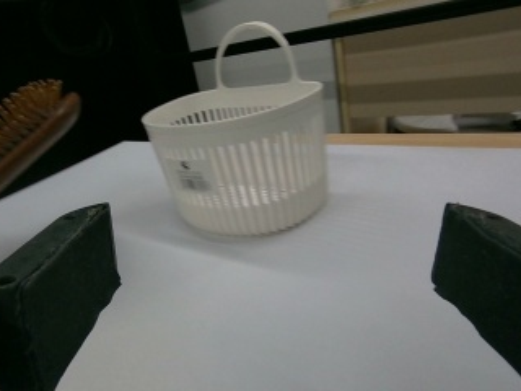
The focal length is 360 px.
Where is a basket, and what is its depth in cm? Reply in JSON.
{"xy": [248, 166], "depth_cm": 25.6}
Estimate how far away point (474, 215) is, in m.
0.083
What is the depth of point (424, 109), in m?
1.315
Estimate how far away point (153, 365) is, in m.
0.196
